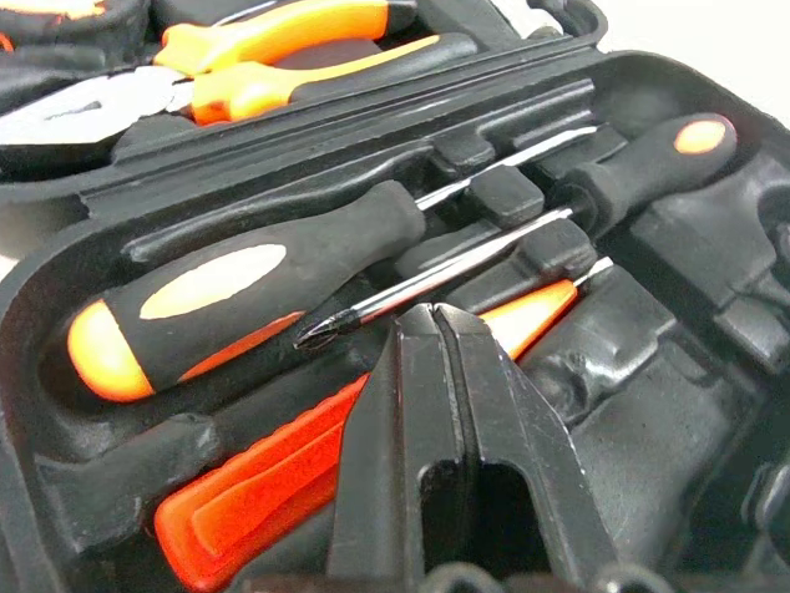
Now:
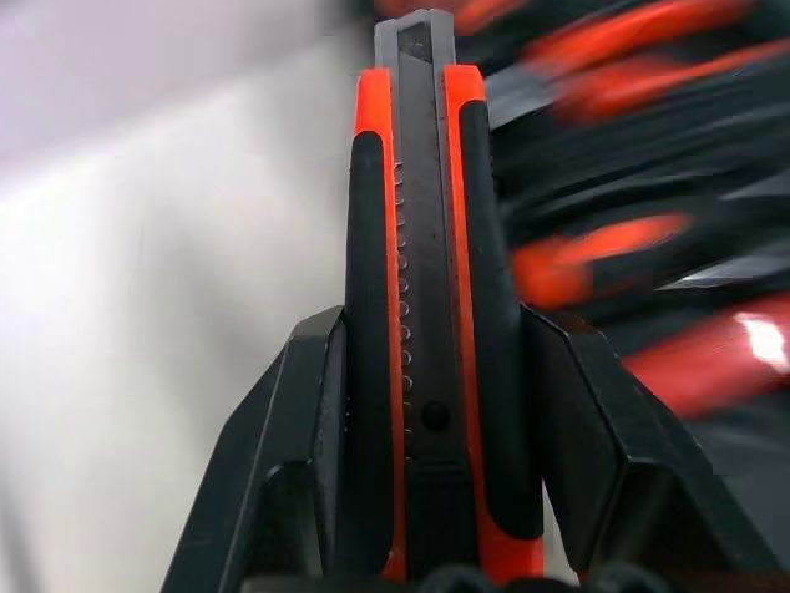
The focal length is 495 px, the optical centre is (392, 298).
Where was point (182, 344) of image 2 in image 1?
out of view
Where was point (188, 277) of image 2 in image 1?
out of view
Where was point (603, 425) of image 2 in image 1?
on the gripper
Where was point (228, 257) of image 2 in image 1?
out of view
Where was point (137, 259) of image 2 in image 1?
out of view
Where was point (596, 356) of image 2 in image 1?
on the gripper
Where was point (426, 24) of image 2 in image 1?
out of view
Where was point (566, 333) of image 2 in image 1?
on the gripper
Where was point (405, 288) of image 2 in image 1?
out of view
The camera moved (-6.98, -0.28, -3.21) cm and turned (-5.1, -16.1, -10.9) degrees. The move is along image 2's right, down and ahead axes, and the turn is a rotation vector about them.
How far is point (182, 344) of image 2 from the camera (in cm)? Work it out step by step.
Match in image 1: out of view, so can't triangulate
Depth ≈ 13.1 cm
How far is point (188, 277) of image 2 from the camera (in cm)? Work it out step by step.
Match in image 1: out of view, so can't triangulate
Depth ≈ 14.0 cm
